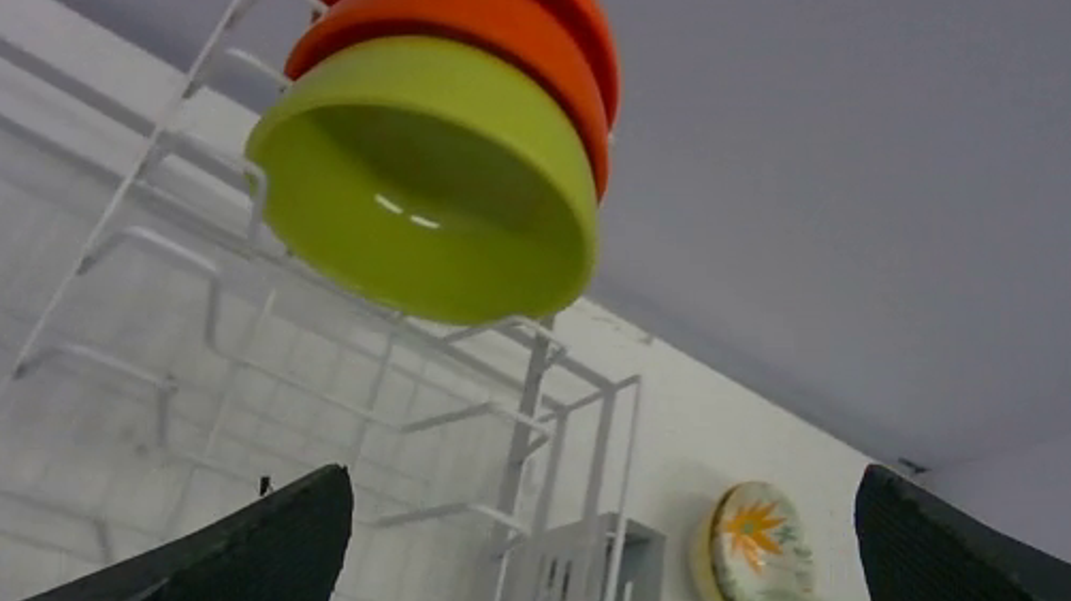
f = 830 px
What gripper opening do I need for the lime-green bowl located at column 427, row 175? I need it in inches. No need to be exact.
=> Around 4 in, I'd say.
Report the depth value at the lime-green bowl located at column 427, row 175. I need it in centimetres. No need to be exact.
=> I'd say 29 cm.
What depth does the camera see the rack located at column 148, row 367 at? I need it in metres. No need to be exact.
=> Estimated at 0.46 m.
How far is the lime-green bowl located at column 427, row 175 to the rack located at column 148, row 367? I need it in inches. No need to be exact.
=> The distance is about 11 in.
